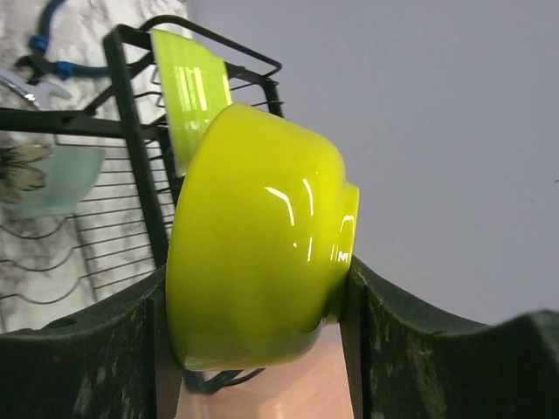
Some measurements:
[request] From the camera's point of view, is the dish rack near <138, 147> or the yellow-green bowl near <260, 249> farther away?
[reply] My answer is the dish rack.
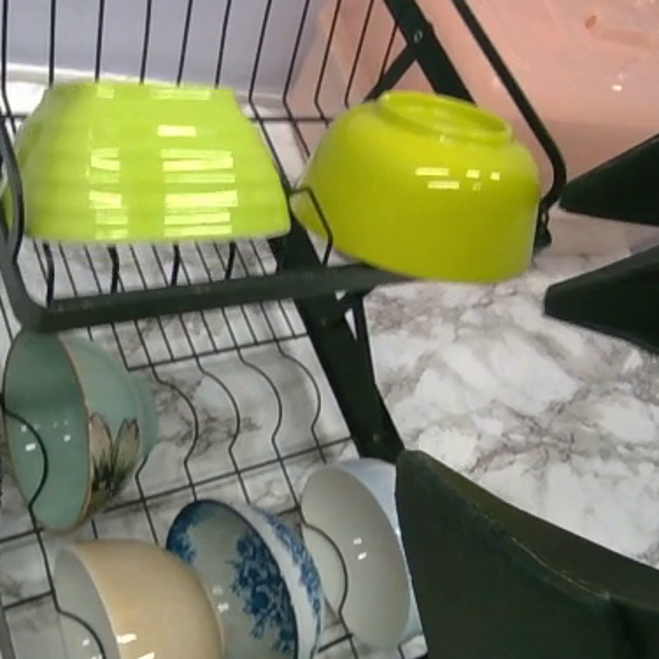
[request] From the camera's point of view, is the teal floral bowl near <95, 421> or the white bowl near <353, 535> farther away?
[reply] My answer is the white bowl.
